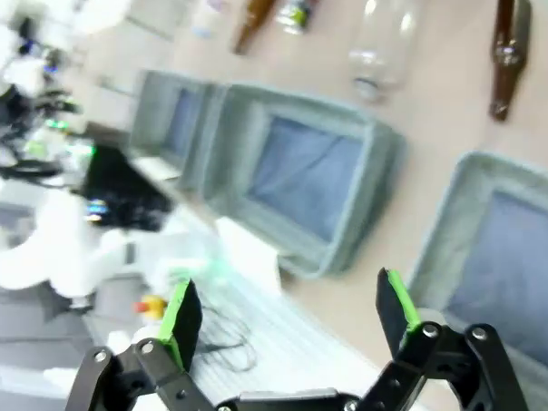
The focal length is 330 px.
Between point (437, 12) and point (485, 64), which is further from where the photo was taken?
point (437, 12)

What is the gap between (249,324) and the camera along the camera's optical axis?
767 mm

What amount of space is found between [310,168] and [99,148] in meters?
1.688

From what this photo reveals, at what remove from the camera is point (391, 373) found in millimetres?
79

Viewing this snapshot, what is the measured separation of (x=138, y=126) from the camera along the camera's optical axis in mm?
801

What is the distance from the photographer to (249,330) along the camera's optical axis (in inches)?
30.09

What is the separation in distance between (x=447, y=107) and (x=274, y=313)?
0.556 meters

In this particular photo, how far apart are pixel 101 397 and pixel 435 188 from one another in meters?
0.421

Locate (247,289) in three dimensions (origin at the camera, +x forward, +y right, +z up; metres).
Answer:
(0.782, -0.065, -0.204)

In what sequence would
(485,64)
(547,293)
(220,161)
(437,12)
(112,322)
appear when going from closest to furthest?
(547,293) → (485,64) → (437,12) → (220,161) → (112,322)

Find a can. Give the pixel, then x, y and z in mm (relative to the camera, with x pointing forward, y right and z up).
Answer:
(298, 6), at (535, 46, 367)

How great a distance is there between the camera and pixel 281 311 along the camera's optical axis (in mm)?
715

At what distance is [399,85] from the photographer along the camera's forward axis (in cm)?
44.4

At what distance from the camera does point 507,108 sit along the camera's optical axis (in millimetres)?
317

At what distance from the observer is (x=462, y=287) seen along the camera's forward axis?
35.0cm

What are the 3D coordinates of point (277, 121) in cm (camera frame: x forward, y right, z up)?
(57.6, 0.6, 15.0)

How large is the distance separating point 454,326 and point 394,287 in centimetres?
29.8

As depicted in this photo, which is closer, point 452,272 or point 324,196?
point 452,272
